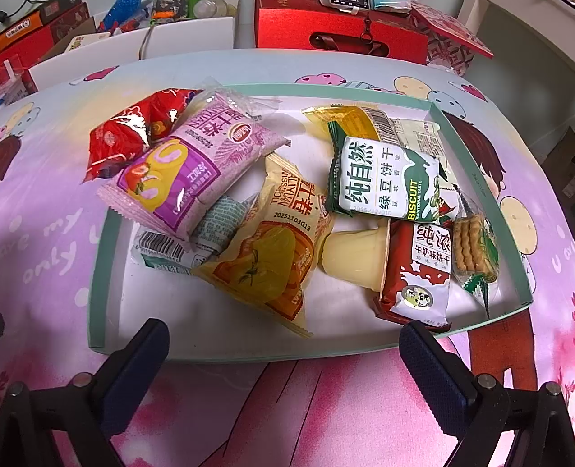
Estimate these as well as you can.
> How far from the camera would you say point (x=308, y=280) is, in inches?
6.2 in.
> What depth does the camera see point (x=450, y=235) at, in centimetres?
Its depth is about 16.9 cm.
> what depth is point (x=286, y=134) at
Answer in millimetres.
It's 238 mm away.
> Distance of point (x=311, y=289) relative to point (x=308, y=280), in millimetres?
Roughly 13 mm in a straight line.
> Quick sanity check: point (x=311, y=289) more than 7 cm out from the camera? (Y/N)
Y
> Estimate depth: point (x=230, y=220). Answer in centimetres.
15.8 cm or so.
